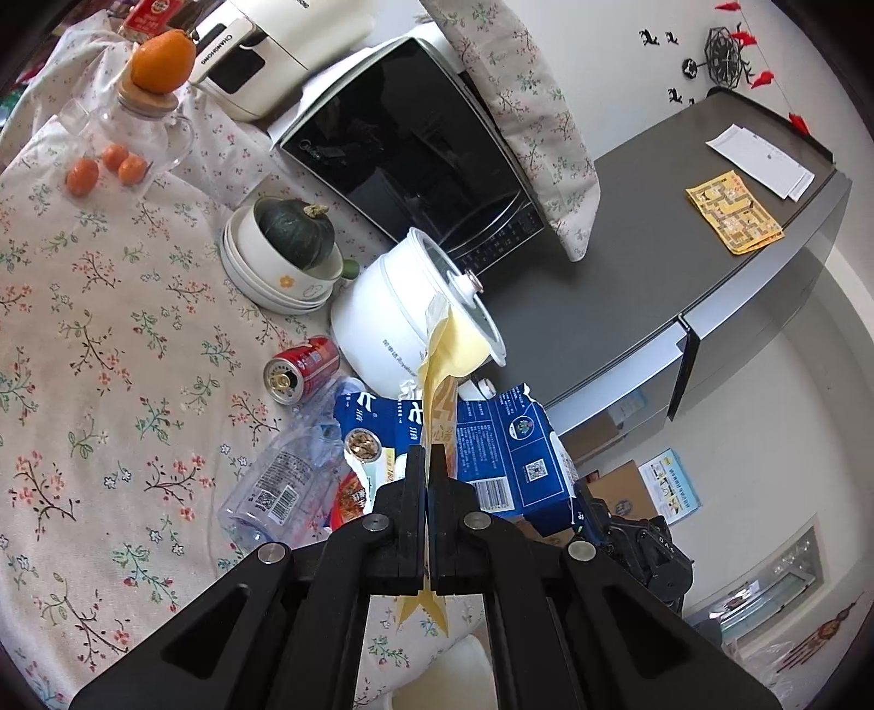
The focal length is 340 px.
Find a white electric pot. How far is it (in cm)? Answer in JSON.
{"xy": [399, 317], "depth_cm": 41.0}
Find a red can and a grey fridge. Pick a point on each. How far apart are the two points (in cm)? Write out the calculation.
Red can: at (301, 372), depth ≈ 29.9 cm
Grey fridge: at (683, 230), depth ≈ 56.8 cm
Gap in the image plane ≈ 79.5 cm
Depth gap = 56.8 − 29.9 = 26.9 cm
Total distance = √(gap in the image plane² + depth gap²) = √(79.5² + 26.9²) = 83.9 cm
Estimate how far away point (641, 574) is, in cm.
16.8
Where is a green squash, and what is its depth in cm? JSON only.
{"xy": [295, 241], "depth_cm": 34.0}
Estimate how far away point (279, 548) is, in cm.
6.7
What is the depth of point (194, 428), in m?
0.220
